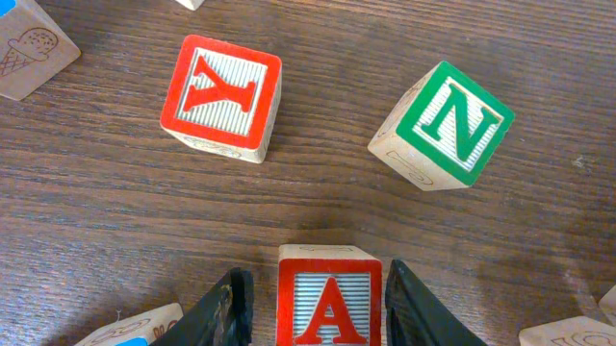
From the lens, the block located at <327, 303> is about 8 cm away.
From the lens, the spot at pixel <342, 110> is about 13 cm away.
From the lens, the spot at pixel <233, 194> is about 12 cm away.
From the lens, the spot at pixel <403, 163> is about 12 cm away.
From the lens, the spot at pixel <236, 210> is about 12 cm away.
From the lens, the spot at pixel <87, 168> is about 12 cm away.
